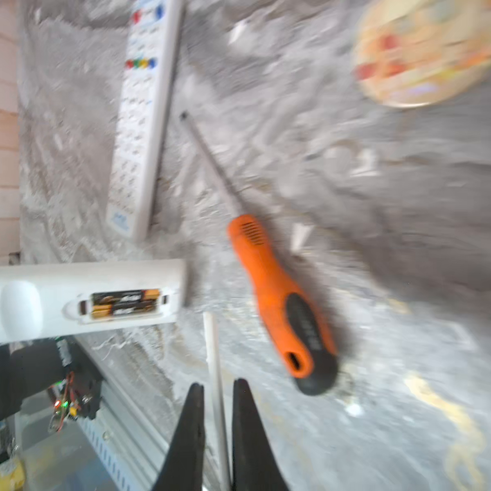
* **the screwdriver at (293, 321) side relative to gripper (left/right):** right
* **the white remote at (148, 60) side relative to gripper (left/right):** left
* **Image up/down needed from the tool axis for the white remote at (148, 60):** up
